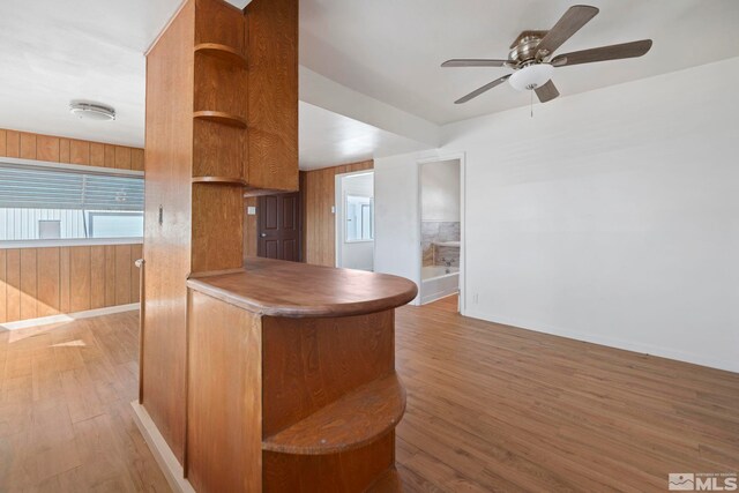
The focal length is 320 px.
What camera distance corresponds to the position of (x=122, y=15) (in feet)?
5.83

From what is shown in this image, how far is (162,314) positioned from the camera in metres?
1.76

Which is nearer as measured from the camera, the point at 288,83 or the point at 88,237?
the point at 288,83

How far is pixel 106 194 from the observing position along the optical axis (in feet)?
14.2

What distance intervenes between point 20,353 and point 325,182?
445 cm

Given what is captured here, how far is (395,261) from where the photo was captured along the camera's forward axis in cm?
490

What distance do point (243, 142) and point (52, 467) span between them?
6.27ft

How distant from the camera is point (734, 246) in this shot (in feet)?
8.52

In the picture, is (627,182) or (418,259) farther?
(418,259)

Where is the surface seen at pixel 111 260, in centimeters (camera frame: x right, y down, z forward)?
(-352, 19, 435)

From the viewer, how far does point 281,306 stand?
945mm

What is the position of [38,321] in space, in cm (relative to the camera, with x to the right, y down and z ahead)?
(-397, 90, 382)

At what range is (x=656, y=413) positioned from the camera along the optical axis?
2.03 m

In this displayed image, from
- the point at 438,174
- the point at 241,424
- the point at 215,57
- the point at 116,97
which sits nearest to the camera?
the point at 241,424

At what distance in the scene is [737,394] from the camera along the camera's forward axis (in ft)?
7.39

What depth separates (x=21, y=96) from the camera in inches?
111

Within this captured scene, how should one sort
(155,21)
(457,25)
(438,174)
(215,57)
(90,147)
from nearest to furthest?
(215,57), (155,21), (457,25), (90,147), (438,174)

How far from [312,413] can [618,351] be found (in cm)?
321

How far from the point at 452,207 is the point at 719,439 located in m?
5.15

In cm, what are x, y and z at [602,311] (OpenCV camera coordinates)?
(233, 65, 319)

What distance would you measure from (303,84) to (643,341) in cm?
385

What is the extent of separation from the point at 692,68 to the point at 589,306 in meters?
2.26

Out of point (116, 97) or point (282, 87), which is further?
point (116, 97)
